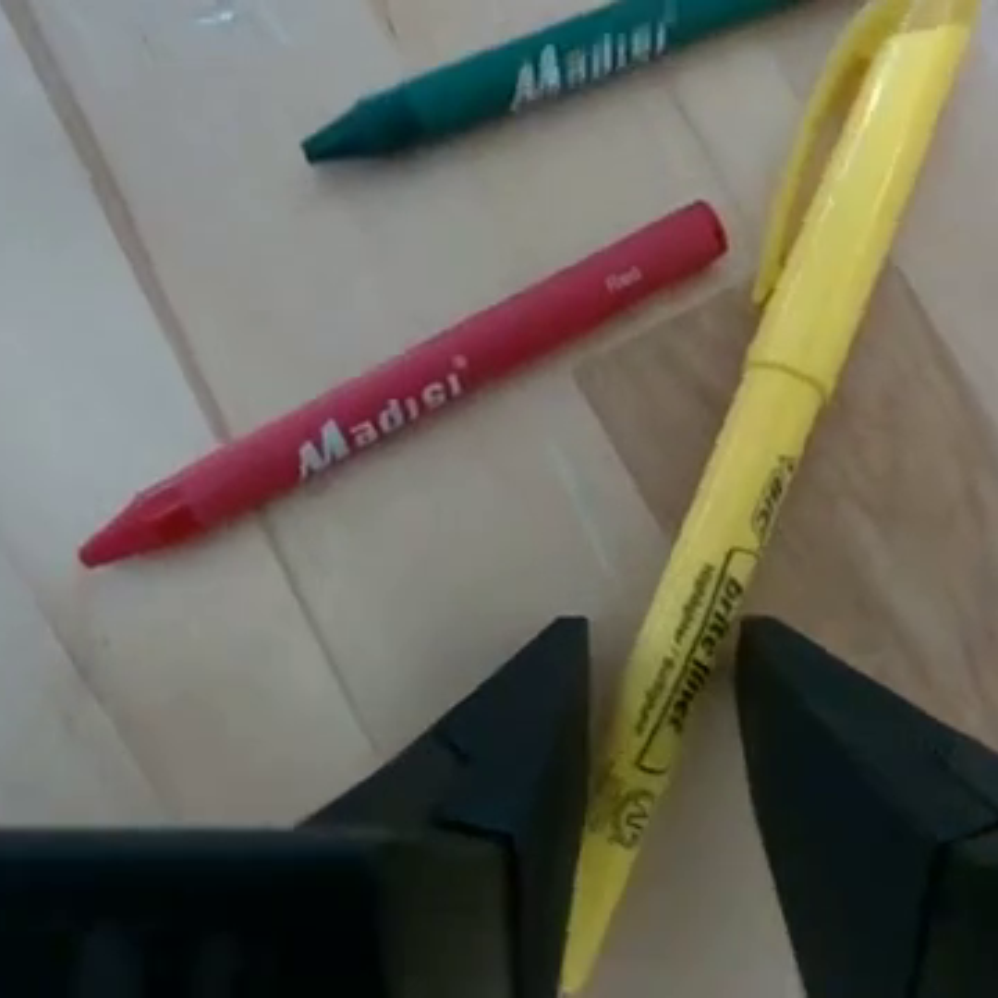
The vertical direction in the picture that takes the yellow marker at (880, 156) to the red marker at (561, 309) is down.
Moving the yellow marker at (880, 156) over to the red marker at (561, 309) requires a horizontal shift in the frame to the left.
